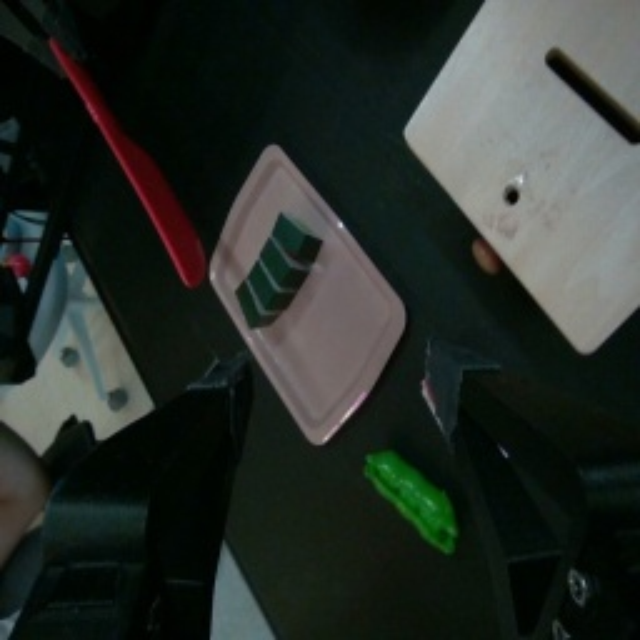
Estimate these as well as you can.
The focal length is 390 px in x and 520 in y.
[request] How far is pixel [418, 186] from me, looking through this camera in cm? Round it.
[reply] 36 cm
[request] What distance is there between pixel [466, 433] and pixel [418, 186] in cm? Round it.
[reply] 27 cm
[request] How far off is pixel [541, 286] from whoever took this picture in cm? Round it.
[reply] 23 cm
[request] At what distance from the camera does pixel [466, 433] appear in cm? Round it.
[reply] 12 cm
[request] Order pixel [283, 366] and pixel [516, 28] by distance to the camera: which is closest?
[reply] pixel [516, 28]
